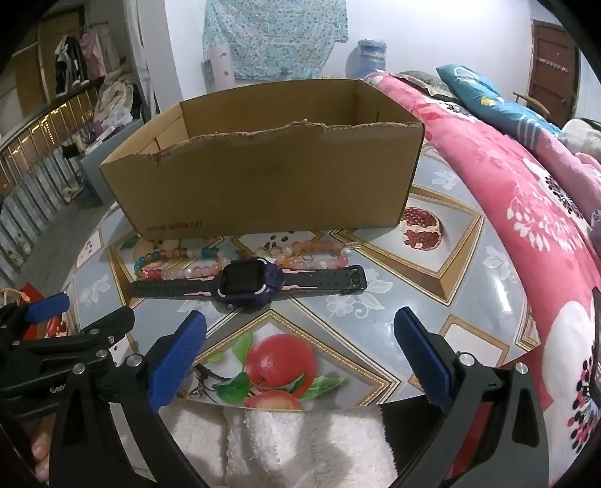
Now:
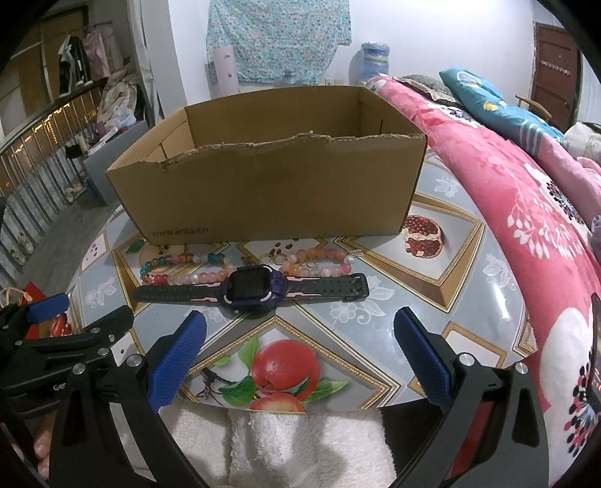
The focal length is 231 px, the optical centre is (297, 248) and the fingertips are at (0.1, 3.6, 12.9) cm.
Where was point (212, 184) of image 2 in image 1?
[205, 175]
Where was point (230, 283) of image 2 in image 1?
[224, 277]
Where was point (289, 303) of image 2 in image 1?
[284, 296]
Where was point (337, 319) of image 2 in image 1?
[333, 313]
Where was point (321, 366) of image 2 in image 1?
[318, 362]
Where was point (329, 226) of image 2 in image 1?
[325, 219]
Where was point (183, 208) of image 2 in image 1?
[176, 201]
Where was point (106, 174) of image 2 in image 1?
[99, 168]
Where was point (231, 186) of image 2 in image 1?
[224, 177]
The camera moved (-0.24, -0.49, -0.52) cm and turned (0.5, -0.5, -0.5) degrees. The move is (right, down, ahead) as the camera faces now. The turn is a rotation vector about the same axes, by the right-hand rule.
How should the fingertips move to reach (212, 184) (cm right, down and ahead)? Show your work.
Match in image 1: (205, 175)
Lens distortion: small
With the camera's turn undone = (205, 175) rotated by (-0.5, 0.5, 0.5) degrees = (208, 177)
Parallax in y = 177 − 184 = -7 px, too small to triangulate
Estimated depth ≈ 18.3 cm
Right of the camera ≈ -7.2 cm
Down from the camera ≈ -5.5 cm
Offset = (right, down, depth) − fingertips = (-7.2, -5.5, 18.3) − (0.1, 3.6, 12.9) = (-7.3, -9.1, 5.4) cm
Would the fingertips close on that exact spot? no
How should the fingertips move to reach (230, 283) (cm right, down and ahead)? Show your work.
Match in image 1: (224, 277)
Lens distortion: small
With the camera's turn undone = (224, 277) rotated by (-0.5, 0.5, 0.5) degrees = (226, 278)
Parallax in y = 278 − 283 = -5 px, too small to triangulate
Estimated depth ≈ 19.1 cm
Right of the camera ≈ -5.8 cm
Down from the camera ≈ 3.0 cm
Offset = (right, down, depth) − fingertips = (-5.8, 3.0, 19.1) − (0.1, 3.6, 12.9) = (-5.9, -0.6, 6.2) cm
Would the fingertips close on that exact spot? no
